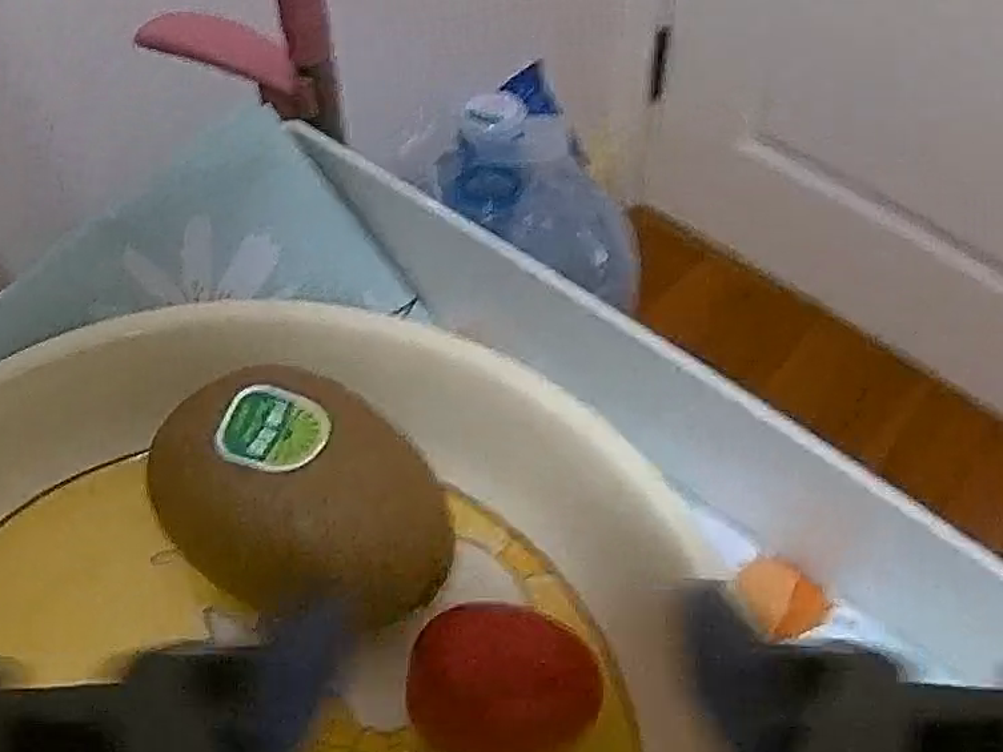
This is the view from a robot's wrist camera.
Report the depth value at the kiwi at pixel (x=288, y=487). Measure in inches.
7.1 inches
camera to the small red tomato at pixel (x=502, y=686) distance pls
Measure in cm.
16.8 centimetres
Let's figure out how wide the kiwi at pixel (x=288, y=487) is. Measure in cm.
6.2 centimetres
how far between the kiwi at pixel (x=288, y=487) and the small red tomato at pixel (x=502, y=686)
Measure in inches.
2.1 inches
